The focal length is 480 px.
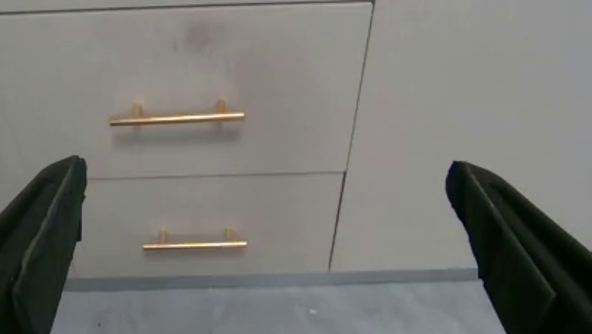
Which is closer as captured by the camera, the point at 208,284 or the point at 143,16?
the point at 143,16

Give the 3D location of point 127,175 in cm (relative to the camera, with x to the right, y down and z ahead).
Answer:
(-21.9, 1.0, 60.9)

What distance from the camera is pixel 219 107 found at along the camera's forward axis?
21.96 inches

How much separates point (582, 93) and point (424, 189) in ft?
0.700

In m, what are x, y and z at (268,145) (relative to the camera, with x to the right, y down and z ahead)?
(-0.036, -0.026, 0.608)

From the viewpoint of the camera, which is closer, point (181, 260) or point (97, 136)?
point (97, 136)

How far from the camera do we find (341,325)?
81.9cm

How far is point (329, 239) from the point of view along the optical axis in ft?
2.472

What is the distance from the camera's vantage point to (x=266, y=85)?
1.799 ft

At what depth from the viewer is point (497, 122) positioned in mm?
632

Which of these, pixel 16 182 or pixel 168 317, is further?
pixel 168 317

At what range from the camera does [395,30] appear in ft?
1.729

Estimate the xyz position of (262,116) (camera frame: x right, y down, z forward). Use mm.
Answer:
(-41, -59, 576)

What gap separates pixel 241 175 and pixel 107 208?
19.7cm

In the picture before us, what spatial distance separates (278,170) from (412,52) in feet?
0.712

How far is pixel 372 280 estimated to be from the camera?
0.878 metres

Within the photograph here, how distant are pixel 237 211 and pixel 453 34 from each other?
35.1cm

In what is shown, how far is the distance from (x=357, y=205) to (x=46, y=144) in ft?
1.394

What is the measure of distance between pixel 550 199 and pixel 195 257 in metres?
0.532

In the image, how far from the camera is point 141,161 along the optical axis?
0.599 metres

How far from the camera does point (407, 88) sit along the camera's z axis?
1.903ft
